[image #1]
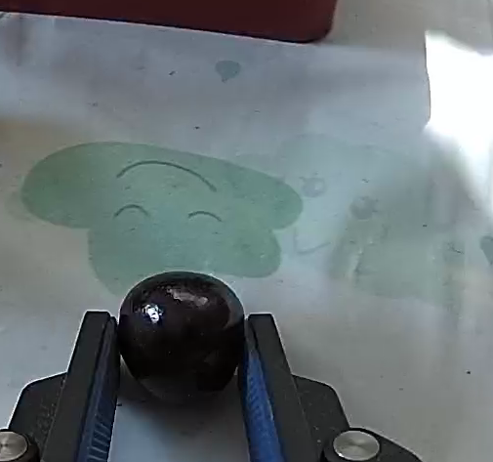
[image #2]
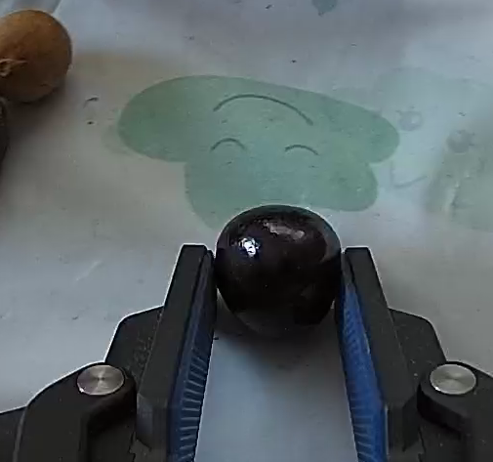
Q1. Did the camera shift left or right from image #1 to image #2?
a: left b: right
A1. a: left

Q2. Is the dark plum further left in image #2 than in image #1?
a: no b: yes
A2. a: no

